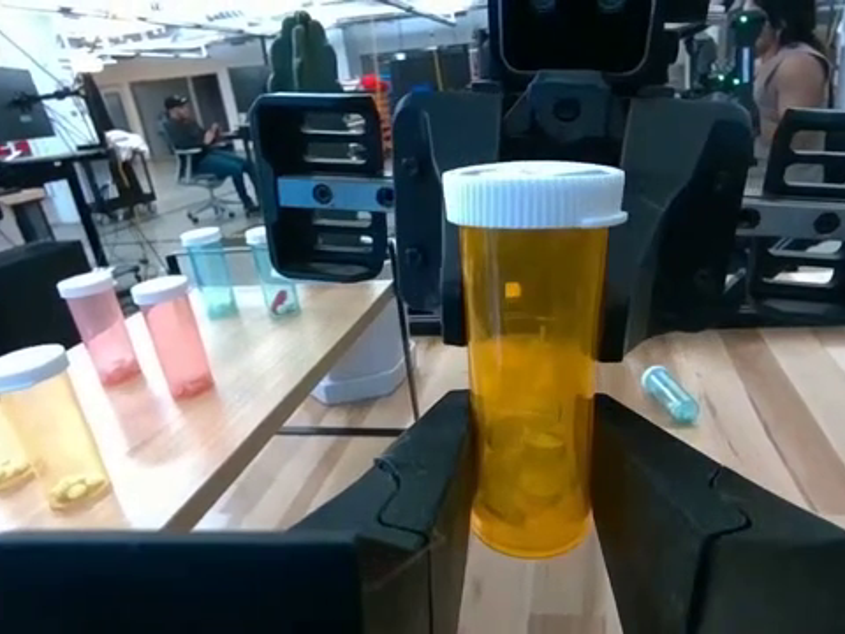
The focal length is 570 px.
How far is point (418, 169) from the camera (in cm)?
14.2
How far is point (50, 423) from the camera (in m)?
0.214
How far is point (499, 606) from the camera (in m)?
0.333
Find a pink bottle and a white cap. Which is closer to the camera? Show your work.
Pink bottle: at (159, 293), depth ≈ 28.4 cm
White cap: at (523, 194), depth ≈ 7.6 cm
Comparison: 7.6 < 28.4
Closer: white cap
